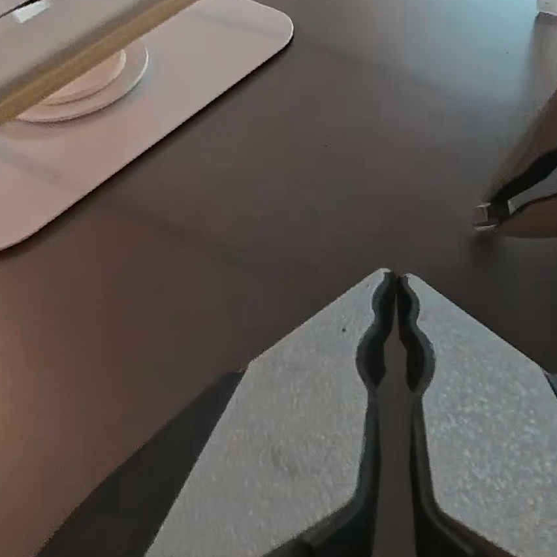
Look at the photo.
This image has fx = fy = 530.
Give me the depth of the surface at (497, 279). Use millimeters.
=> around 201 millimeters
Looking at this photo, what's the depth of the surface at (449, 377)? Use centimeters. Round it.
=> around 9 centimeters
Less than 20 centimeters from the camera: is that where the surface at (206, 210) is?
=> no
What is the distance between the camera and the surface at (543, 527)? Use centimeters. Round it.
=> around 6 centimeters
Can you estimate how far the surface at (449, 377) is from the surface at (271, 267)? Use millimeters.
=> around 151 millimeters
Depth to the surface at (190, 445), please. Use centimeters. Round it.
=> around 8 centimeters
